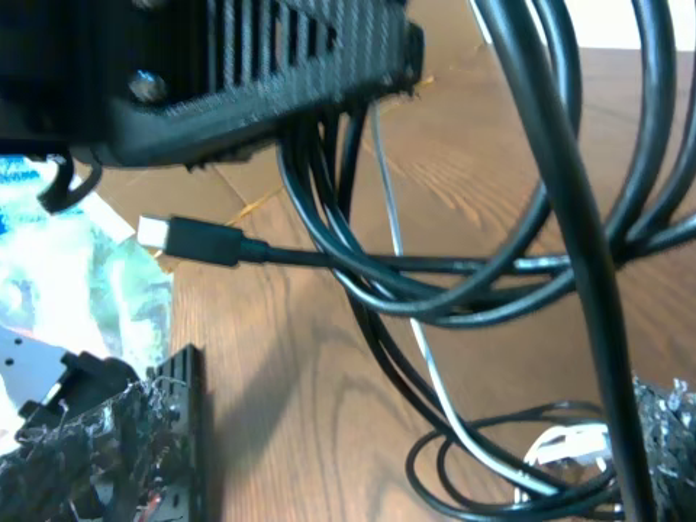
**closer to camera: point (358,487) or point (695,500)?**
point (695,500)

**Which one's nearer, point (305,448) or point (567,57)?**
point (567,57)

**distance from camera to point (174,419)?**
around 52.5 cm

**Estimate how far from the lens point (387,473) is.**
around 36.8 cm

**Find the distance between point (48,318) and the camera.**
around 96.6 cm

